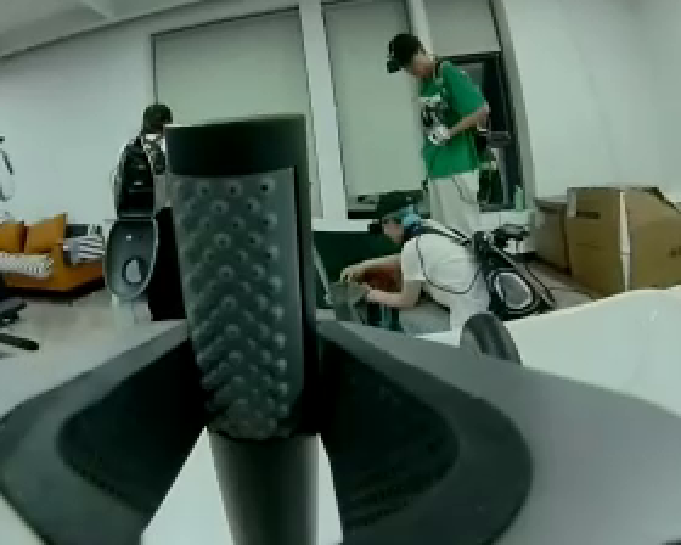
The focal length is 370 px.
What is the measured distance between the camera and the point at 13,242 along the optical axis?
3049 millimetres

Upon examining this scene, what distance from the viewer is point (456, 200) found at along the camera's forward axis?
7.121 ft

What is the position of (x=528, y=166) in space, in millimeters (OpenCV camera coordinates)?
(1775, -871, 3247)

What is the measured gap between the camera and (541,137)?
3114mm

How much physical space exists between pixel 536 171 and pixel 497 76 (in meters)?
0.98

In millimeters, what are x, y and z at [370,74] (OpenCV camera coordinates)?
(345, -1798, 3096)

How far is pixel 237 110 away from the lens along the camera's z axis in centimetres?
315.1

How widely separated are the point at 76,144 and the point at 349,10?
324.2 centimetres

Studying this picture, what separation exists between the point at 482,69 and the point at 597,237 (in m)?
1.92

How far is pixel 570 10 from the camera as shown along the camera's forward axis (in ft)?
9.15

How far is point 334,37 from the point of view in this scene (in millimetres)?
2974

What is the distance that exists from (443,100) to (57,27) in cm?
392.2

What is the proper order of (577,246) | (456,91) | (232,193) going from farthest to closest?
(577,246)
(456,91)
(232,193)

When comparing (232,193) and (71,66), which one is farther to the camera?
(71,66)

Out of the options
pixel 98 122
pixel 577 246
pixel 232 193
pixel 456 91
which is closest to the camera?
pixel 232 193

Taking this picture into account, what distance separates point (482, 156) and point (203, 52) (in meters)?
2.77

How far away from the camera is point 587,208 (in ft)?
7.81

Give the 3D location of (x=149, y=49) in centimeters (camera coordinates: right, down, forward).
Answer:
(-191.1, -216.7, 287.7)

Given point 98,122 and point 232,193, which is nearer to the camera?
point 232,193

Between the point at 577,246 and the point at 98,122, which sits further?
the point at 98,122

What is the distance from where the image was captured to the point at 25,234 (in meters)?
3.15

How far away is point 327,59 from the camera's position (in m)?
2.93

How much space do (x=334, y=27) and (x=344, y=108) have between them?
0.81 meters
